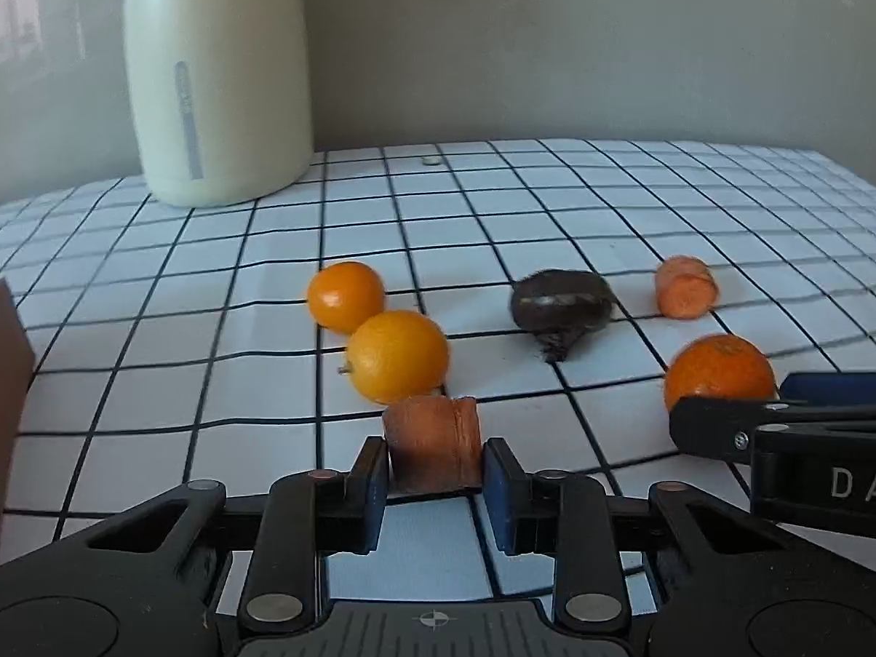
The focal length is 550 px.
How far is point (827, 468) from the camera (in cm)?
8.6
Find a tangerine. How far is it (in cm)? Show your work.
Pixel: (400, 354)
Opposite edges: (345, 369), (447, 341)
Size in pixels = √((447 − 345)² + (369 − 341)²) = 106 px
Real size ≈ 3.7 cm
Depth = focal length × real size / size in pixels = 550 × 3.7 / 106 = 19.2 cm
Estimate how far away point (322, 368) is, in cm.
21.6
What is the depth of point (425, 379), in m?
0.19
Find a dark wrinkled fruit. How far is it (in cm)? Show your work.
Pixel: (558, 308)
Opposite edges: (527, 331), (596, 274)
Size in pixels = √((596 − 527)² + (331 − 274)²) = 89 px
Real size ≈ 3.6 cm
Depth = focal length × real size / size in pixels = 550 × 3.6 / 89 = 22.2 cm
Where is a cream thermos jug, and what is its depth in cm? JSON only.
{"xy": [214, 29], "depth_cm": 28.4}
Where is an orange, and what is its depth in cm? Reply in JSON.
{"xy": [724, 367], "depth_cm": 16.5}
